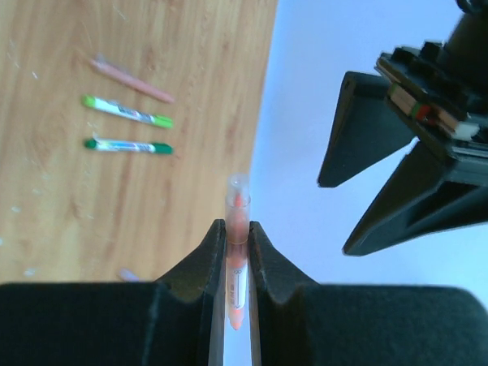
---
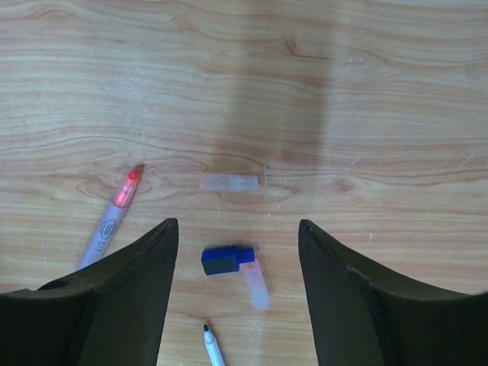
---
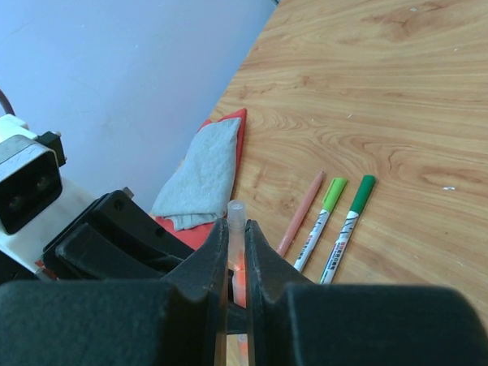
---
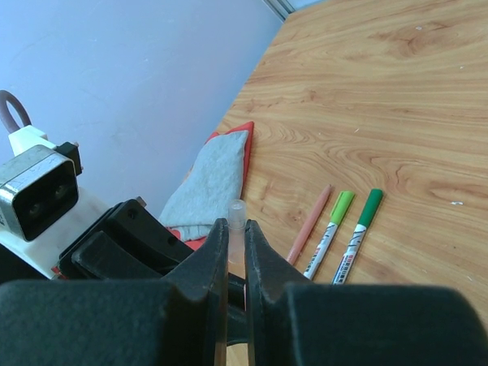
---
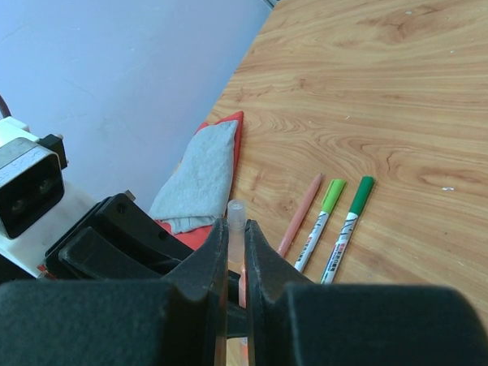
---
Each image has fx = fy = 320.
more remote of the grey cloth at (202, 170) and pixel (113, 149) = pixel (113, 149)
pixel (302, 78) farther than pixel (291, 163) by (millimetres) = 82
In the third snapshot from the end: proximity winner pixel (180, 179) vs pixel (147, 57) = pixel (180, 179)
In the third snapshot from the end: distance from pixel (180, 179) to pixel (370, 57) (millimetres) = 369
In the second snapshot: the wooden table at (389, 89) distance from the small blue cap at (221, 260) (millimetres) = 137
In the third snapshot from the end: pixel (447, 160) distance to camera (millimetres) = 282
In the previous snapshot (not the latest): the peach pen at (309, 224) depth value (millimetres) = 380
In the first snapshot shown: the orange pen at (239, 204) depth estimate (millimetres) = 112
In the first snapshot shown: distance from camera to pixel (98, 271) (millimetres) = 343
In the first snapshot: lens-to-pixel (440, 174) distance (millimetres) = 123
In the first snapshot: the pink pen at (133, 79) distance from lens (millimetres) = 346
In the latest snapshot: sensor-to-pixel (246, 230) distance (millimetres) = 129
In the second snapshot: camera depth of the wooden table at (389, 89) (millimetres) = 159
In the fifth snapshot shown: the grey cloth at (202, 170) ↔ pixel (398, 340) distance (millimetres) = 527
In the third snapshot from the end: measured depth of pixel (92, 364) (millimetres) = 28
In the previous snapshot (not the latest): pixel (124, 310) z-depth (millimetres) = 31
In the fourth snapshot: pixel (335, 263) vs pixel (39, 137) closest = pixel (39, 137)
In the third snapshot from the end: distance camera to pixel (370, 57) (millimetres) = 426
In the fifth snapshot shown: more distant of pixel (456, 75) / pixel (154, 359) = pixel (456, 75)
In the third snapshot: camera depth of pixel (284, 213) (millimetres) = 408
